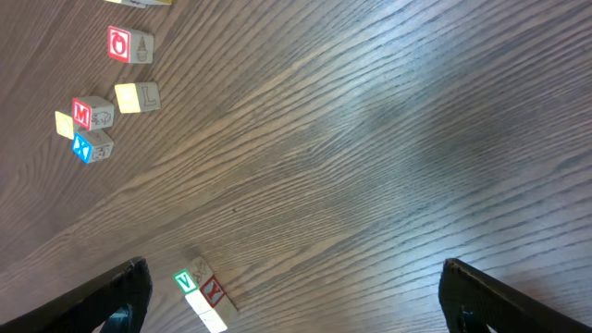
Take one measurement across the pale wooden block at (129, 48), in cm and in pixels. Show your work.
Physical span ≈ 3.3 cm
Edge pixels: (128, 62), (132, 28)
Span in the image = √((132 - 128)² + (62 - 28)²) = 34 px
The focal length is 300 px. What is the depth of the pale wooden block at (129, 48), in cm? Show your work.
Depth = focal length · physical span / span in the image = 300 · 3.3 / 34 = 29.1 cm
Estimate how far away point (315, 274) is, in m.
0.326
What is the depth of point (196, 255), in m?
0.392
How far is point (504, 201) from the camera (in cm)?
23.4
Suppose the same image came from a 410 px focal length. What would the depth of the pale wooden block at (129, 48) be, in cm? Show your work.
Depth = focal length · physical span / span in the image = 410 · 3.3 / 34 = 39.8 cm
